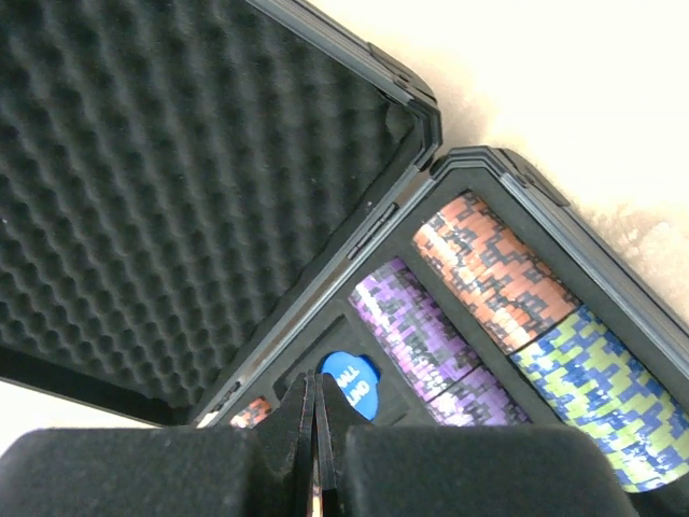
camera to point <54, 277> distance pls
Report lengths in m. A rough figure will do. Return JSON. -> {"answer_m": 0.30}
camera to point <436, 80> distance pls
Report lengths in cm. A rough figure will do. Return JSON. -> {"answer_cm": 27}
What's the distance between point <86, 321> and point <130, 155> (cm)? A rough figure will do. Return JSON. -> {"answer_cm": 15}
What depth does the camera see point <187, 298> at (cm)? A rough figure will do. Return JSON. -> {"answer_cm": 31}
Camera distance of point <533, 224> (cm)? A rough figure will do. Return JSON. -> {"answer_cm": 21}
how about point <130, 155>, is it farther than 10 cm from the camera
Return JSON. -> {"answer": true}
